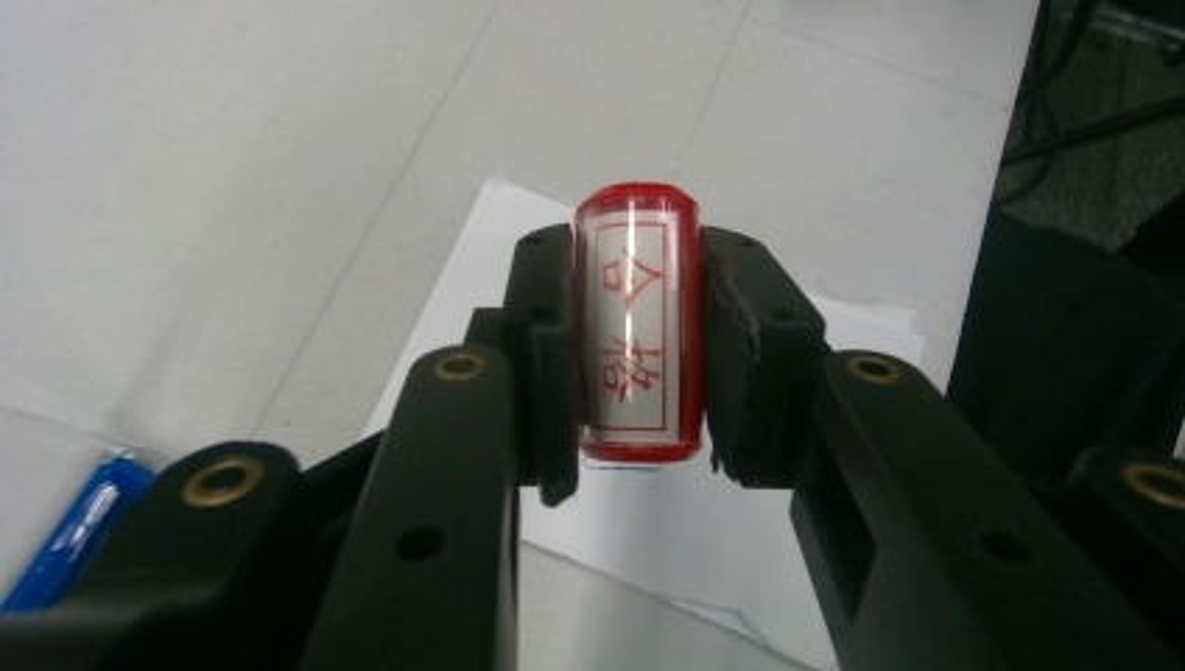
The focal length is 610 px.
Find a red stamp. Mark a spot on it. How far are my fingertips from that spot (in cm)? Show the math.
Where the fingertips would meet: pixel (619, 309), depth ≈ 10.8 cm
Red stamp: pixel (638, 336), depth ≈ 10.1 cm
Ahead = object depth − fingertip depth = 10.1 − 10.8 = -0.7 cm
Right of the fingertips ≈ 0.3 cm
Down from the fingertips ≈ 0.5 cm
Total distance = √(ahead² + right² + down²) = √((-0.7)² + 0.3² + 0.5²) = 0.9 cm
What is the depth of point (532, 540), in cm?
17.9
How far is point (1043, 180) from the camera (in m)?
0.94
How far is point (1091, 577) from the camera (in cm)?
5.0
